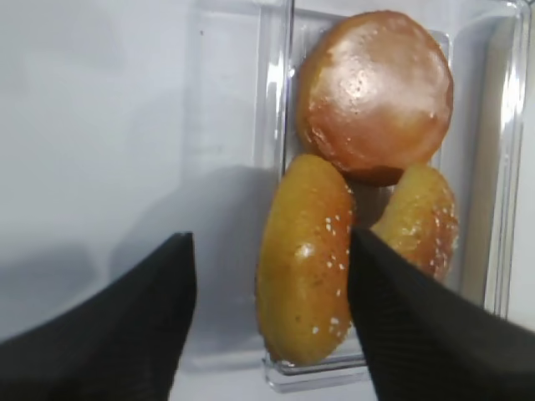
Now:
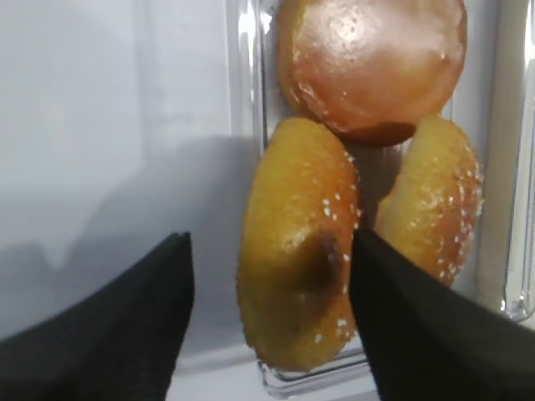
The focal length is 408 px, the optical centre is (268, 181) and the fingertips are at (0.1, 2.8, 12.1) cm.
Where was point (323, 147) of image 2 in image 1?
[329, 179]
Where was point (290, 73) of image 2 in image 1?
[305, 119]
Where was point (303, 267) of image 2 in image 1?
[308, 268]
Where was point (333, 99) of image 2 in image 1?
[338, 143]
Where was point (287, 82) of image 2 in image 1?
[302, 126]
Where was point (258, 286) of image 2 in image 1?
[271, 280]
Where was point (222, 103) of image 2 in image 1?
[249, 138]
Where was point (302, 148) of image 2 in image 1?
[312, 177]
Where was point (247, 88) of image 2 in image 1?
[270, 128]
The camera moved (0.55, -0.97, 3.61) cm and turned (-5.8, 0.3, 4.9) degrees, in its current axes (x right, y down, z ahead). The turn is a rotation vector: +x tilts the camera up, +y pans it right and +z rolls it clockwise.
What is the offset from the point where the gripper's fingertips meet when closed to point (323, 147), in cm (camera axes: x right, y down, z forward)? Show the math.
In image 1: (329, 179)
Lens distortion: small
With the camera's turn undone = (329, 179) rotated by (5.8, -0.3, -4.9) degrees = (325, 132)
Shift in y = 132 - 147 = -15 px
Pixels from centre = 132 - 181 = -49 px
Depth = (focal length × move down - pixels from centre × move ahead) / shift = (408 × (-0.97) - (-49) × 3.61) / (-15) = (-395.76 - (-176.89)) / (-15) = -218.87 / (-15) = 14.6 cm
Right of the camera = (x - centre x) × depth / focal length = (323 - 268) × 14.6 / 408 = 2.0 cm
Down from the camera = (y - centre y) × depth / focal length = (147 - 181) × 14.6 / 408 = -1.2 cm
From the fingertips = (right, down, depth) - fingertips = (2.0, -1.2, 14.6) - (0.1, 2.8, 12.1) = (1.9, -4.0, 2.5) cm
Between the fingers? no
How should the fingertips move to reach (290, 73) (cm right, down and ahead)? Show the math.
In image 1: (305, 119)
Lens distortion: small
With the camera's turn undone = (305, 119) rotated by (5.8, -0.3, -4.9) degrees = (296, 73)
Shift in x = 296 - 290 = 6 px, too small to triangulate
Depth ≈ 17.2 cm
Right of the camera = (x - centre x) × depth / focal length = (290 - 268) × 17.2 / 408 = 0.9 cm
Down from the camera = (y - centre y) × depth / focal length = (73 - 181) × 17.2 / 408 = -4.6 cm
From the fingertips = (right, down, depth) - fingertips = (0.9, -4.6, 17.2) - (0.1, 2.8, 12.1) = (0.8, -7.4, 5.1) cm
Between the fingers? no
